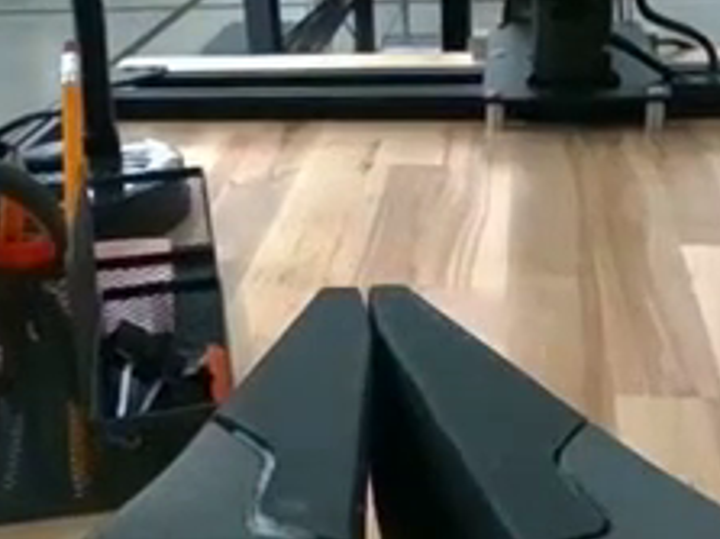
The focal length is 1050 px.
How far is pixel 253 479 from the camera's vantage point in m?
0.067

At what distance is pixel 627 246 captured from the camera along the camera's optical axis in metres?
0.556

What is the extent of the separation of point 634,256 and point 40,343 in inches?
12.26

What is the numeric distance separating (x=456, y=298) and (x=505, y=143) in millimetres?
218

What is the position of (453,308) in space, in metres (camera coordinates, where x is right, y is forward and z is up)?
(0.043, 0.503, -0.017)

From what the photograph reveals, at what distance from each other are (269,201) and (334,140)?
4.34 inches

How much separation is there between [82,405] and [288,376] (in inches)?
12.27

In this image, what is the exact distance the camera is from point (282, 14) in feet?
6.300

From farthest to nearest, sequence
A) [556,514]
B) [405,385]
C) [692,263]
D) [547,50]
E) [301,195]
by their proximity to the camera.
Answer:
[547,50], [301,195], [692,263], [405,385], [556,514]

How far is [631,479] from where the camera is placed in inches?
2.72

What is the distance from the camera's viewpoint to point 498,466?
7.0 cm

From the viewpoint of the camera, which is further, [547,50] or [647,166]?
[547,50]

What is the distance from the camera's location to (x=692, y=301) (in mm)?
500

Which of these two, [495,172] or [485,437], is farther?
[495,172]

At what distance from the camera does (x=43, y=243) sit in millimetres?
342

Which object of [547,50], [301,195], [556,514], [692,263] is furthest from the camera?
[547,50]

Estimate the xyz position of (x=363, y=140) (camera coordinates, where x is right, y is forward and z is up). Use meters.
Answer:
(0.001, 0.722, 0.090)

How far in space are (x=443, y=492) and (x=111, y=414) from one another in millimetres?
343

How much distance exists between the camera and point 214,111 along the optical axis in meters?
0.783

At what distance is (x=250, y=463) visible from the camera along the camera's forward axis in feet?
0.225

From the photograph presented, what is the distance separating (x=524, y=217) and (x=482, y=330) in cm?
13.1

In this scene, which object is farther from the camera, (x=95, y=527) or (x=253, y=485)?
(x=95, y=527)

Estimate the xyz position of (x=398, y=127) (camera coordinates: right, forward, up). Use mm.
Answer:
(27, 747, 103)
